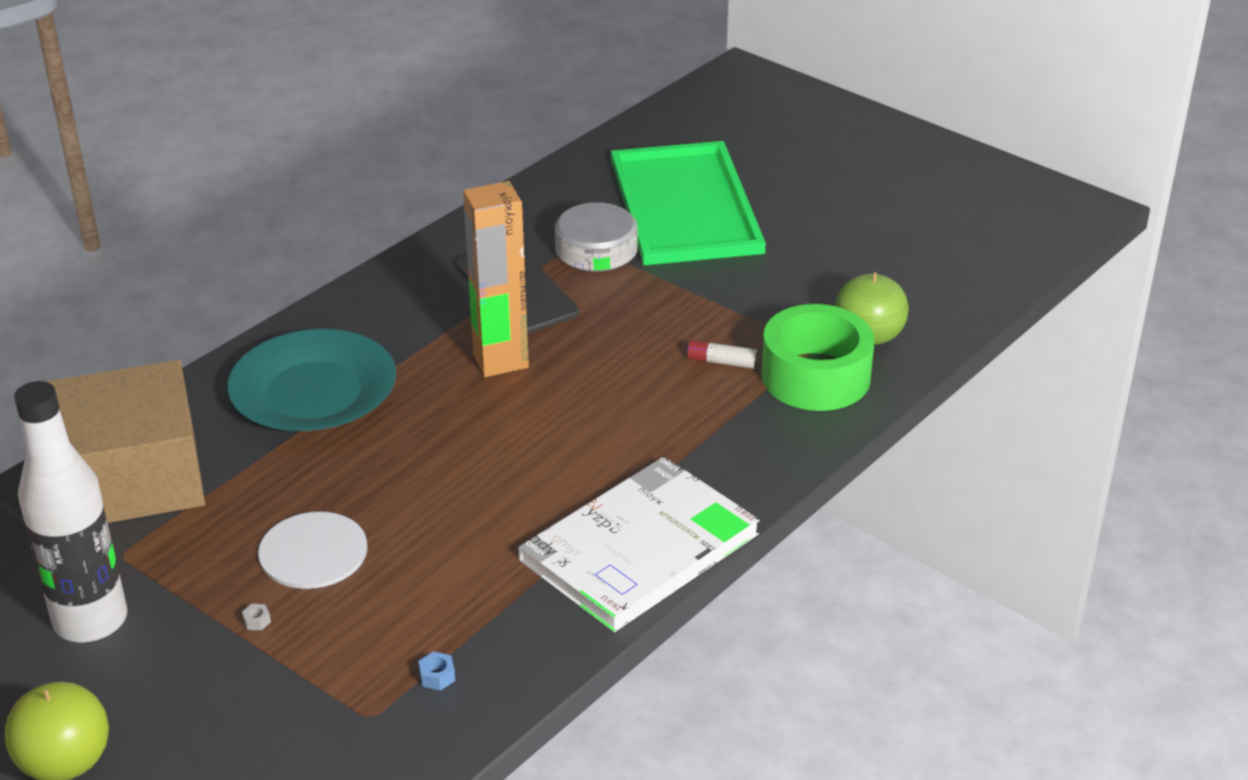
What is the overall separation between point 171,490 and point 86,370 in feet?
4.378

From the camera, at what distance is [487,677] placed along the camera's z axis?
148.2 centimetres

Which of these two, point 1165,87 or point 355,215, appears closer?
point 1165,87

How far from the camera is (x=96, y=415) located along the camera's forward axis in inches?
63.65

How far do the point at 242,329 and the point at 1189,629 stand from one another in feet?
4.899

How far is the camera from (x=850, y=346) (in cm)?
178.8

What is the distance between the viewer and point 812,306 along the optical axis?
5.889 feet

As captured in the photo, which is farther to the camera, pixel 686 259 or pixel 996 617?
pixel 996 617

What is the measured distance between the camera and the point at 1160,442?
273.9cm

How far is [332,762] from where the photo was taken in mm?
1413

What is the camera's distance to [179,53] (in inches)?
145.35

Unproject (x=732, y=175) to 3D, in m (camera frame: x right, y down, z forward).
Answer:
(0.119, -0.234, 2.051)

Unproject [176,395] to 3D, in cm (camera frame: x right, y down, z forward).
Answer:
(-39.0, 0.5, 163.9)

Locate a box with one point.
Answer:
[135, 438]

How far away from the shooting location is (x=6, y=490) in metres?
1.660

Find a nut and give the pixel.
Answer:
[437, 664]

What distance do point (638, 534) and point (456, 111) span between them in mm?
2050

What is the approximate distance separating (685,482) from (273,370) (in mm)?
425

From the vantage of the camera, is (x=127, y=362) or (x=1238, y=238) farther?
(x=1238, y=238)
